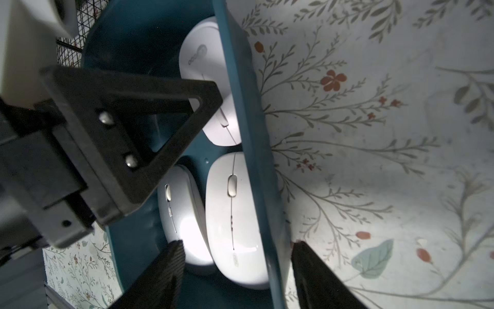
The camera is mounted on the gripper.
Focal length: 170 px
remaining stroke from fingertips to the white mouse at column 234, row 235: 32 mm
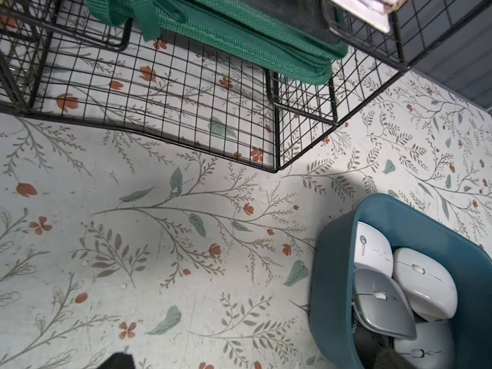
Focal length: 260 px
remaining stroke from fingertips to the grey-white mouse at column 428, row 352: 124 mm
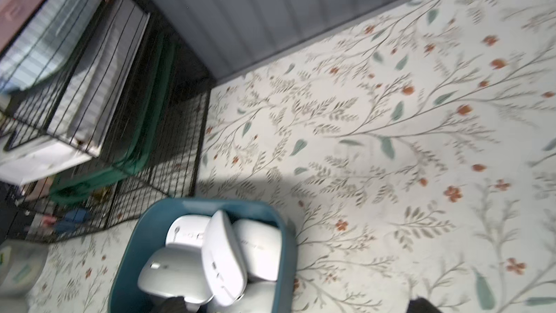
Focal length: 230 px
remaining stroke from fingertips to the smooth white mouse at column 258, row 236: 179 mm
